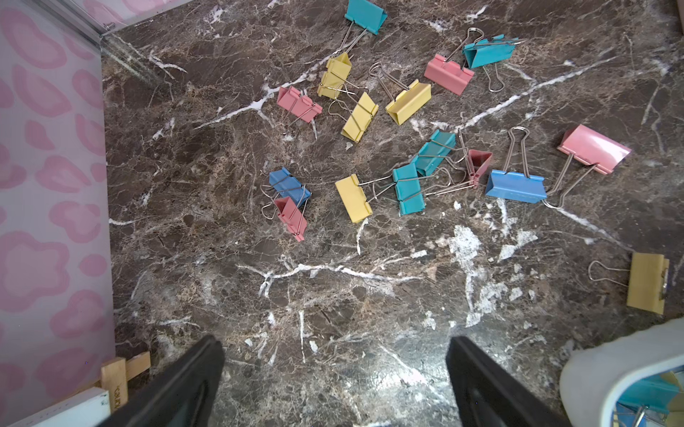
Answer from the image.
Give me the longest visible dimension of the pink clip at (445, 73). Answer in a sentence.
A ruler laid along the pink clip at (445, 73) would read about 0.050 m.
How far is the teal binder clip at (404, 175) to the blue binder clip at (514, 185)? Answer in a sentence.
The Euclidean distance from the teal binder clip at (404, 175) to the blue binder clip at (514, 185) measures 0.112 m.
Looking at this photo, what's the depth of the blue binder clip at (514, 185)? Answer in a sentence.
The blue binder clip at (514, 185) lies at roughly 0.252 m from the camera.
